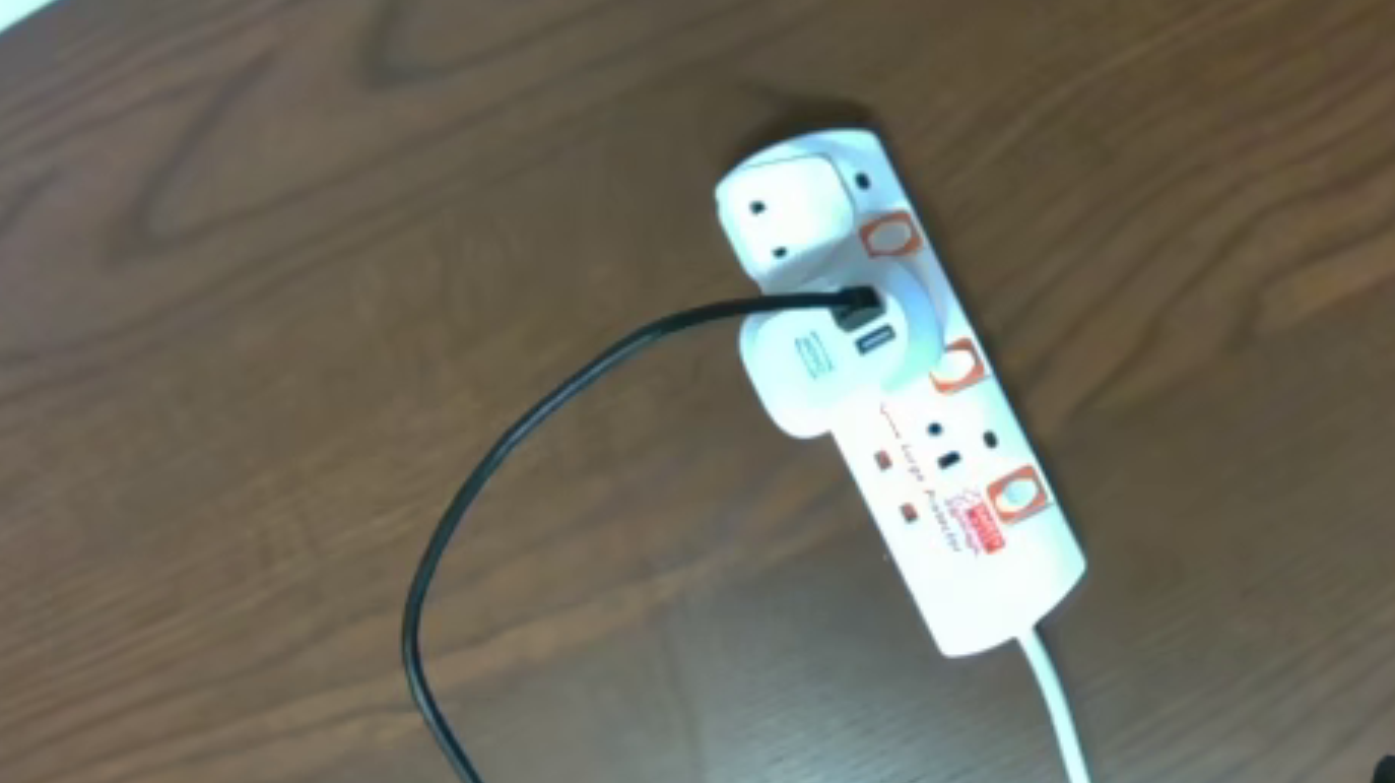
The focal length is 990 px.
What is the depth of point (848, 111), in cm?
39.3
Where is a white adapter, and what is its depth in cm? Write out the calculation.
Location: (881, 379)
Endpoints: (762, 154), (1006, 642)
Size in the image = √((1006 − 762)² + (642 − 154)²) = 546 px
Actual size ≈ 20.5 cm
Depth = focal length × actual size / size in the image = 990 × 20.5 / 546 = 37.2 cm
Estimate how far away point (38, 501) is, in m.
0.439
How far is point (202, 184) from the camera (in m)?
0.421
